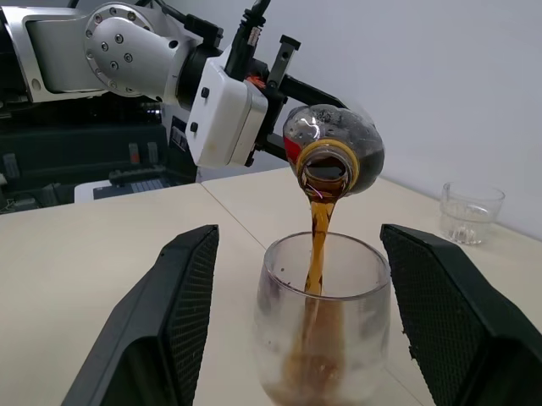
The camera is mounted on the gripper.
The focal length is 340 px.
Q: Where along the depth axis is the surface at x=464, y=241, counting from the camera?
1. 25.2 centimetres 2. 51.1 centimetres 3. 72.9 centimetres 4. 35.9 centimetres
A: 2.
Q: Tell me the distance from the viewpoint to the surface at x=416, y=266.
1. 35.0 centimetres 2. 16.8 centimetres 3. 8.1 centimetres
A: 3.
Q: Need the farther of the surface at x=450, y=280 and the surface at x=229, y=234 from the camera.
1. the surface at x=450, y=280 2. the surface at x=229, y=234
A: 2.
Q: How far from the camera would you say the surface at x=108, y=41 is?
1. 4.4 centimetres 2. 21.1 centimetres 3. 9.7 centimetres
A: 2.
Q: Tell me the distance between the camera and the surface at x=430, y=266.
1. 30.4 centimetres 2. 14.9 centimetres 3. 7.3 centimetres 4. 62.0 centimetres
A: 3.
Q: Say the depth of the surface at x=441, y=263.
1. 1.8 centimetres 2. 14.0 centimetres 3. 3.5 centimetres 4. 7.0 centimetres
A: 4.
